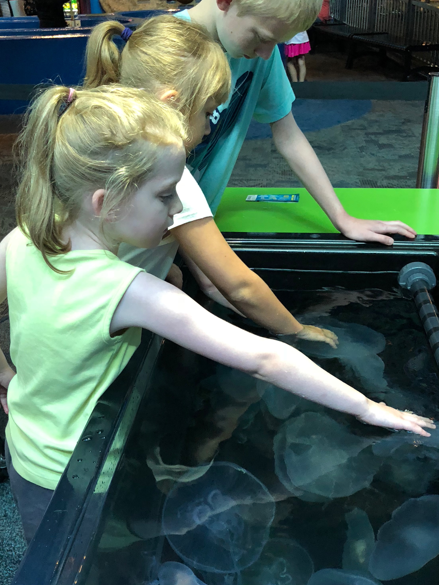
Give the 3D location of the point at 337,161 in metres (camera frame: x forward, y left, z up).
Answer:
(4.70, -0.86, 0.96)

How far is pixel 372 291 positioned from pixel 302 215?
13.4 inches

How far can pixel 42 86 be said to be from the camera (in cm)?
218

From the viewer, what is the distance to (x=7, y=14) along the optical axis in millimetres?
8204

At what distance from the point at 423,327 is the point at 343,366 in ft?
0.69

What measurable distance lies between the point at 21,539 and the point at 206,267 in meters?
0.95

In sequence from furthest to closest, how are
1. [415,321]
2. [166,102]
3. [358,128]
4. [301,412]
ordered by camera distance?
[358,128], [415,321], [301,412], [166,102]

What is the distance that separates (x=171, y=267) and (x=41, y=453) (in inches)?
22.9

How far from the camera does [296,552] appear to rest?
0.98 meters

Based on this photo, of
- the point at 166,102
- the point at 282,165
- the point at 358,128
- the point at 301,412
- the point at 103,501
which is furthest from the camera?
the point at 358,128

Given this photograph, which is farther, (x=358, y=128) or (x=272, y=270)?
(x=358, y=128)

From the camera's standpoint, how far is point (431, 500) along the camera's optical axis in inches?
42.4

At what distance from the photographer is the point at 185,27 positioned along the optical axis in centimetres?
113

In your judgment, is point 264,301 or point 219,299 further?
point 219,299

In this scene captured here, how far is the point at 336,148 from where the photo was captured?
16.4 feet

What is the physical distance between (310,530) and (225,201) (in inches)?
45.7

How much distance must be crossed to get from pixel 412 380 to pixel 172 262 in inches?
22.7

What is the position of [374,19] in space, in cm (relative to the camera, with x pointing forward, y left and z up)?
(730, -175, 308)

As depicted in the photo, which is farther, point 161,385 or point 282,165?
point 282,165

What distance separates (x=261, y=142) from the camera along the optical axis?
5.43m

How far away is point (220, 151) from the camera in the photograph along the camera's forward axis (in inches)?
58.2

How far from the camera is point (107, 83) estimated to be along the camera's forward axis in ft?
3.80

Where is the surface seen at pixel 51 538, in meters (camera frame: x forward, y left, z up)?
(0.74, 0.20, -0.29)
